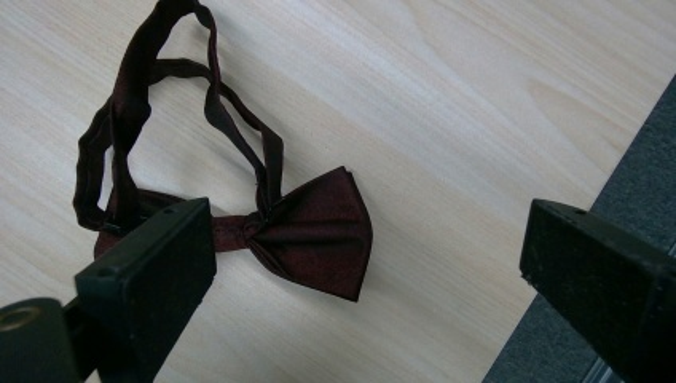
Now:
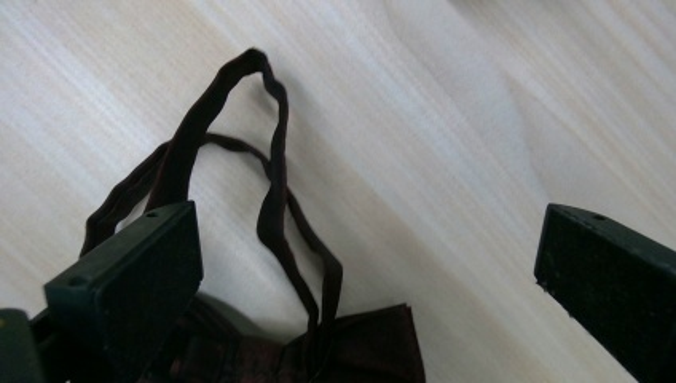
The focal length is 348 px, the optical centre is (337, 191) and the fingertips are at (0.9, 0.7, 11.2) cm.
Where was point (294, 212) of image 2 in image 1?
[231, 99]
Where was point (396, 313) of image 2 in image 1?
[336, 175]
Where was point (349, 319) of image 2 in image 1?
[297, 186]
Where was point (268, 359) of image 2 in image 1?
[235, 222]
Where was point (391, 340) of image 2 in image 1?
[334, 195]
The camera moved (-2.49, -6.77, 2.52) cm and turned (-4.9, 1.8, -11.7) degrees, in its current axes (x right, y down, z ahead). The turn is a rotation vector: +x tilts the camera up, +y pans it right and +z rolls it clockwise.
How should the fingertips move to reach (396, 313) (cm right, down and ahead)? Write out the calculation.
Match in image 1: (336, 175)
Lens distortion: small
With the camera's turn undone = (336, 175) rotated by (4.9, -1.8, 11.7) degrees = (331, 144)
Shift in y = 144 - 313 = -169 px
Pixels from centre = 144 - 191 = -47 px
Depth = (focal length × move down - pixels from centre × move ahead) / shift = (348 × (-6.77) - (-47) × 2.52) / (-169) = (-2355.96 - (-118.44)) / (-169) = -2237.52 / (-169) = 13.2 cm
Right of the camera = (x - centre x) × depth / focal length = (396 - 337) × 13.2 / 348 = 2.2 cm
Down from the camera = (y - centre y) × depth / focal length = (313 - 191) × 13.2 / 348 = 4.6 cm
Offset = (right, down, depth) - fingertips = (2.2, 4.6, 13.2) - (0.9, 0.7, 11.2) = (1.3, 3.9, 2.0) cm
Would closing now pinch that exact spot? no
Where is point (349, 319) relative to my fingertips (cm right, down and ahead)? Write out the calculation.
Match in image 1: (297, 186)
Lens distortion: small
With the camera's turn undone = (297, 186) rotated by (4.9, -1.8, 11.7) degrees = (291, 147)
Shift in y = 147 - 319 = -172 px
Pixels from centre = 147 - 191 = -44 px
Depth = (focal length × move down - pixels from centre × move ahead) / shift = (348 × (-6.77) - (-44) × 2.52) / (-172) = (-2355.96 - (-110.88)) / (-172) = -2245.08 / (-172) = 13.1 cm
Right of the camera = (x - centre x) × depth / focal length = (349 - 337) × 13.1 / 348 = 0.5 cm
Down from the camera = (y - centre y) × depth / focal length = (319 - 191) × 13.1 / 348 = 4.8 cm
Offset = (right, down, depth) - fingertips = (0.5, 4.8, 13.1) - (0.9, 0.7, 11.2) = (-0.4, 4.1, 1.9) cm
Would closing now pinch that exact spot? no
